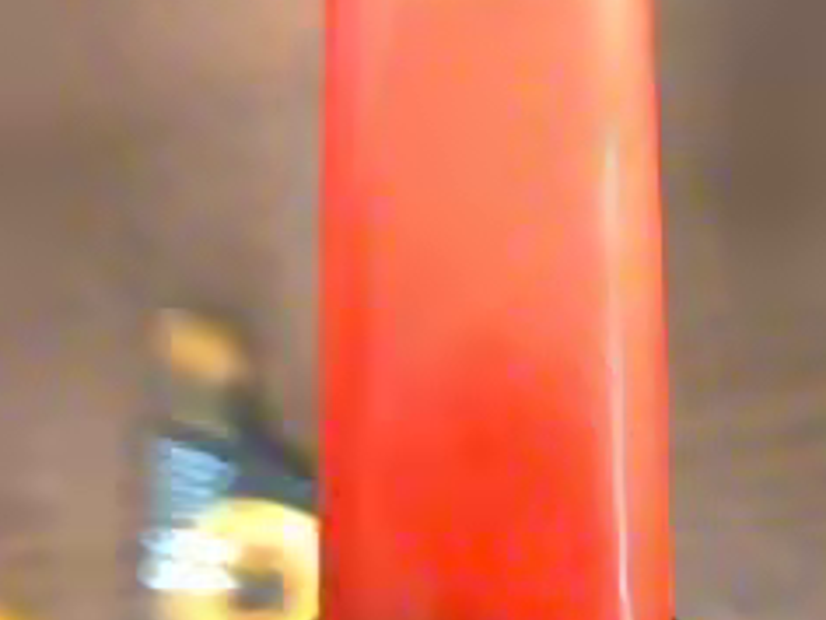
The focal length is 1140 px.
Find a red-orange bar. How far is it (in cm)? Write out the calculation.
Position in the image: (477, 302)
Endpoints: (320, 320), (663, 320)
Span in the image = 663 − 320 = 343 px
True span ≈ 2.1 cm
Distance from the camera = focal length × true span ÷ span in the image = 1140 × 2.1 ÷ 343 = 7.0 cm
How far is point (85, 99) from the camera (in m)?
0.22
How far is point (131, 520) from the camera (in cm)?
21.1
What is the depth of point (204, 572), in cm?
19.1
